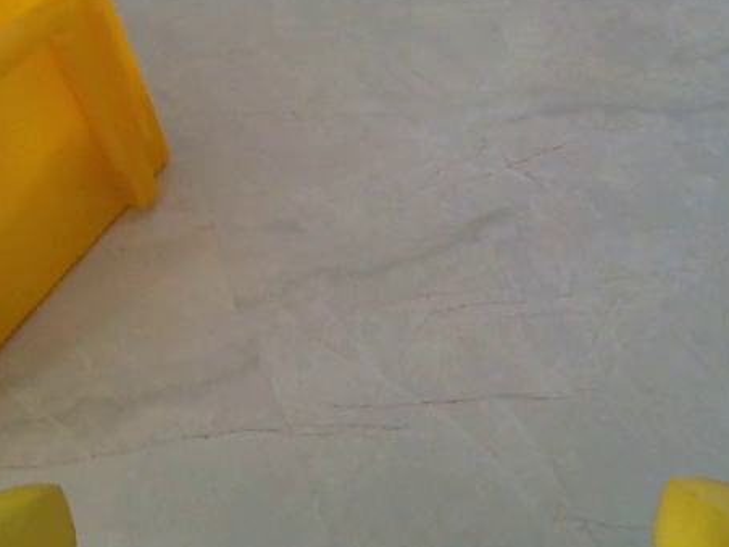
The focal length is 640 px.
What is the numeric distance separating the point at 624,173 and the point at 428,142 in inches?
2.79

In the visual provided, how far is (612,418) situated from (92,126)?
0.175m

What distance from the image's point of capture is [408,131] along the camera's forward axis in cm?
24.5

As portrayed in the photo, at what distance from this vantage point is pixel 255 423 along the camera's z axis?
0.562ft

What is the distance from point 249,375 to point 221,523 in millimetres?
42

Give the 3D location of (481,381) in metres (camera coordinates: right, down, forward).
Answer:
(0.032, 0.030, 0.175)

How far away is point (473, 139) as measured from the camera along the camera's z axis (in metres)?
0.240

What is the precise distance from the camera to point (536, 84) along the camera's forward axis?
0.260m

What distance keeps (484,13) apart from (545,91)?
6.5 centimetres

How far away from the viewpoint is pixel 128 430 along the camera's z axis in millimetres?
172

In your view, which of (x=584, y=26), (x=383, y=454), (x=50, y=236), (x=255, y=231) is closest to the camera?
(x=383, y=454)

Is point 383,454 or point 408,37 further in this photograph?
point 408,37

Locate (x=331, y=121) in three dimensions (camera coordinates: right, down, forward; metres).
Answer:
(-0.013, -0.060, 0.252)

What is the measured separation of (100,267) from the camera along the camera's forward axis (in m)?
0.210

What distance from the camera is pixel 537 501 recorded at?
15.4 centimetres

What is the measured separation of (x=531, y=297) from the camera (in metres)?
0.192

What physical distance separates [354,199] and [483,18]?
0.429 ft

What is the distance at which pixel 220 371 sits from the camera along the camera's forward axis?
0.598 ft

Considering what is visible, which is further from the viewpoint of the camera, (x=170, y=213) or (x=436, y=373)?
(x=170, y=213)

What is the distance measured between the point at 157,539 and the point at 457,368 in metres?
0.090

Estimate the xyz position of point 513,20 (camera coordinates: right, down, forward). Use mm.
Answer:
(69, -116, 292)

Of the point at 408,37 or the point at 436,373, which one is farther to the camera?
the point at 408,37

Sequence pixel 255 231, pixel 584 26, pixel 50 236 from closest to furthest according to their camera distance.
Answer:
pixel 50 236 → pixel 255 231 → pixel 584 26
